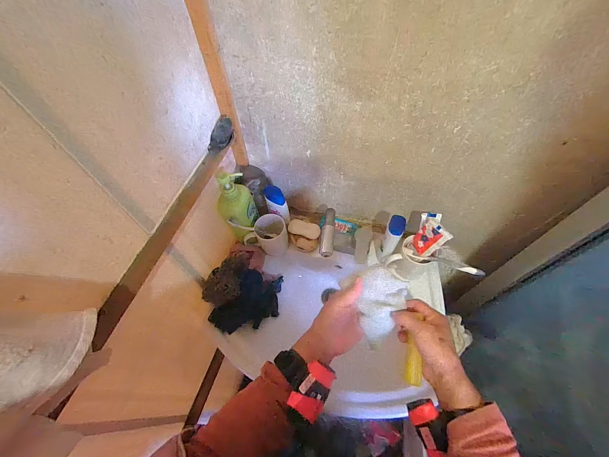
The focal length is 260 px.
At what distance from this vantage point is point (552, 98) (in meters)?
0.39

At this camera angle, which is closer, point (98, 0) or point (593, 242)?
point (98, 0)

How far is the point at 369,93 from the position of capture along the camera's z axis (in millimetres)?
466

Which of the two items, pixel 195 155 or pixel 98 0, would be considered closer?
pixel 98 0

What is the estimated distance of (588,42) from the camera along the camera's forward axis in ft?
1.10

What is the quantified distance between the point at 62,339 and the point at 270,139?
1.671ft

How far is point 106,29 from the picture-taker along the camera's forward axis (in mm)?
324

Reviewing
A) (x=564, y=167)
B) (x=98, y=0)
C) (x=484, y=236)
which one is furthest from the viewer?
(x=484, y=236)

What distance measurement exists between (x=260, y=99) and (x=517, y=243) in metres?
0.67

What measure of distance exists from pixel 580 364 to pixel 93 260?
0.99m

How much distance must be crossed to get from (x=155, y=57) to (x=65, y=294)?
13.95 inches

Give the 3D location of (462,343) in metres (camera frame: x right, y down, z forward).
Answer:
(0.401, 0.293, 0.668)

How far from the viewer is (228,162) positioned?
663mm

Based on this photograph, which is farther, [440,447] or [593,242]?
[593,242]

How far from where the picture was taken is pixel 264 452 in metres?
0.31

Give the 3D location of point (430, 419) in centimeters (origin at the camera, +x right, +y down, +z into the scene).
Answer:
(16.5, 25.0, 34.5)

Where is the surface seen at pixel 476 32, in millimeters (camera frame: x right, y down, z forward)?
(235, -268, 359)

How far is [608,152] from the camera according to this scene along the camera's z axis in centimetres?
42.3

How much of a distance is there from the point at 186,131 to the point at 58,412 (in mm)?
452

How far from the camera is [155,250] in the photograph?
45.2 centimetres

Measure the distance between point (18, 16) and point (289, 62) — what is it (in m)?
0.34

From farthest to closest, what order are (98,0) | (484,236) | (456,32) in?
(484,236) → (456,32) → (98,0)

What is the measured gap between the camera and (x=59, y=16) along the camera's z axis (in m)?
0.28
